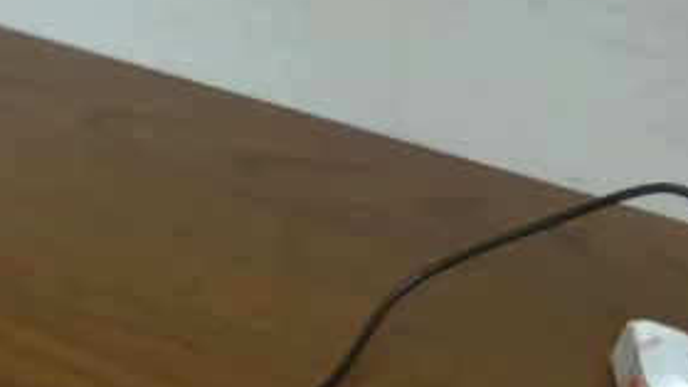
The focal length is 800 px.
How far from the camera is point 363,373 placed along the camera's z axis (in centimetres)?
35.8

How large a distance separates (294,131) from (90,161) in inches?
5.74

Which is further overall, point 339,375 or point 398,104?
point 398,104

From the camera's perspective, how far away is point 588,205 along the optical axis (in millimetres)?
544

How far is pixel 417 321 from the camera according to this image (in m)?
0.40

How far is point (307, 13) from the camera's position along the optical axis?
601 mm

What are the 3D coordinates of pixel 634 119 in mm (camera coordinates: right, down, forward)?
(215, -54, 584)

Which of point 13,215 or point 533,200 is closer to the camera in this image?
point 13,215

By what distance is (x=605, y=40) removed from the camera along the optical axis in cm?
56.5

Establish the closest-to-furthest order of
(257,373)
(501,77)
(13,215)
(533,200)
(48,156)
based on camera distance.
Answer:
1. (257,373)
2. (13,215)
3. (48,156)
4. (533,200)
5. (501,77)

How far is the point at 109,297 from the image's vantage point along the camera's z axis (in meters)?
0.37

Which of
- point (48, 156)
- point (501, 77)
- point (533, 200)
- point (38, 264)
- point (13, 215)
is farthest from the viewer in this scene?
point (501, 77)

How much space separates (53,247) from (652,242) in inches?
14.61

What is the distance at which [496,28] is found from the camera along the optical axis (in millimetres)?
577

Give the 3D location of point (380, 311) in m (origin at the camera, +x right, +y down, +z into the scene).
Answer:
(0.019, 0.058, 0.389)

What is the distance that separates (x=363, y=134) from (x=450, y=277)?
0.570 feet

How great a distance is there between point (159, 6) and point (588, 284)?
37.9 cm

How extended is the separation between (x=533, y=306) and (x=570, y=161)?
20.7 cm

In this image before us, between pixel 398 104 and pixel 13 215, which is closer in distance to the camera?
pixel 13 215

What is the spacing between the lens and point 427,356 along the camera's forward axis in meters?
0.38

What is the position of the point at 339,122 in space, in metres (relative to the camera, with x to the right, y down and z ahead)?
(-0.003, -0.052, 0.594)

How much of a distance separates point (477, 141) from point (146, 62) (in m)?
0.27

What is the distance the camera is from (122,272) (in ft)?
1.27
